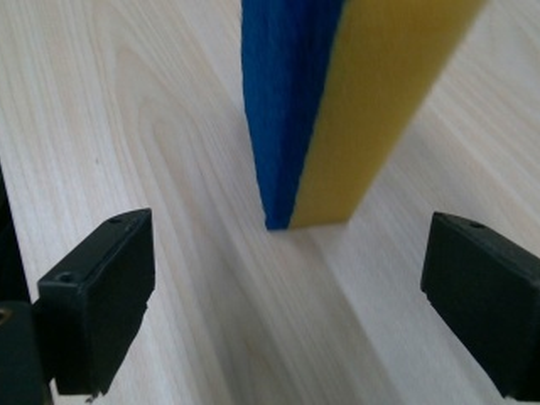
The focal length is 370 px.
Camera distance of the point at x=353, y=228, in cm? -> About 14.9 cm
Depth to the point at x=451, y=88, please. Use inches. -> About 7.0 in
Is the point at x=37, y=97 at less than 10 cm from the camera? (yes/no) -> No
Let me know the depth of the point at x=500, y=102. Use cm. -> About 17.6 cm
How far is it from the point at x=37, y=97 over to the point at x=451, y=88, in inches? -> About 7.8 in
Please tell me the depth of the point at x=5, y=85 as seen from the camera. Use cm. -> About 17.3 cm
